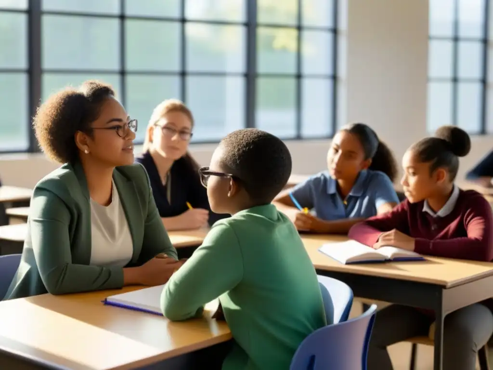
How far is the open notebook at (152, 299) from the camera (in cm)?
198.9
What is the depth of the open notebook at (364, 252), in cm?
273.4
